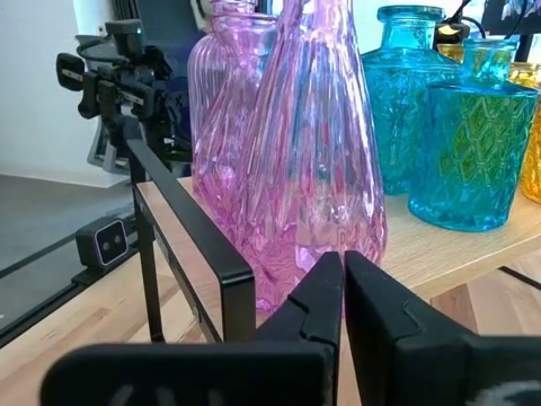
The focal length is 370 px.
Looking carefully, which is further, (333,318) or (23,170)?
(23,170)

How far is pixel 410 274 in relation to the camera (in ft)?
0.54

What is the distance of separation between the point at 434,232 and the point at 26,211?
3.44 metres

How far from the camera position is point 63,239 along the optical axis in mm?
2587

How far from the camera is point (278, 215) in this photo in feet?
0.42

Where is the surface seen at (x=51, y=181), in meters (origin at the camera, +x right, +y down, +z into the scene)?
(-2.045, -0.206, 3.647)

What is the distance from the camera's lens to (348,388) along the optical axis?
0.28 meters

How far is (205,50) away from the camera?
0.700 ft

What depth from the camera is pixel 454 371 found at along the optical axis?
39mm

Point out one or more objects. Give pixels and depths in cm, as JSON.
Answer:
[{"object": "pink vases", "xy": [312, 158], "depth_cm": 12.3}]

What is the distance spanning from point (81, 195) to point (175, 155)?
2.83 m

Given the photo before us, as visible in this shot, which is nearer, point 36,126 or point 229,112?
point 229,112

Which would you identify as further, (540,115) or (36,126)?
(36,126)

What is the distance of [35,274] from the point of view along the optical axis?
2.21 metres

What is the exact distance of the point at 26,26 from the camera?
2.85 meters

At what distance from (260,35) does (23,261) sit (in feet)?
8.47

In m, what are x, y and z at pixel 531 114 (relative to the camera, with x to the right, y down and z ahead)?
(0.144, -0.049, 0.187)

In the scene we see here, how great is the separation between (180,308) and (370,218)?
295 millimetres
